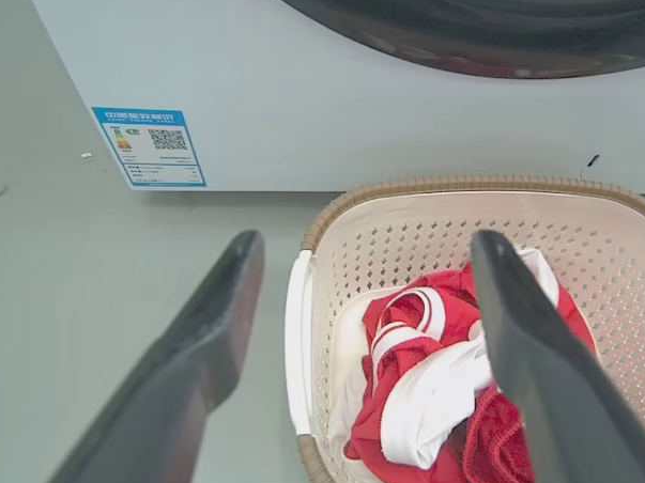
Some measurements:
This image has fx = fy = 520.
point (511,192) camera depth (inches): 15.5
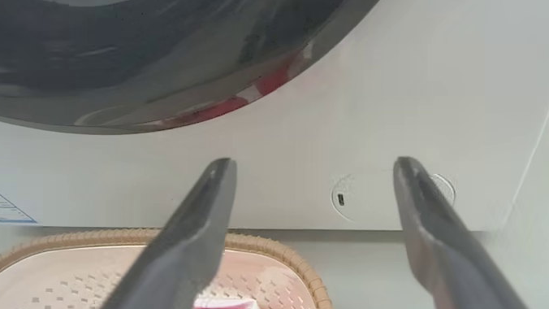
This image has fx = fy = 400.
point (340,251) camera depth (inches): 16.8
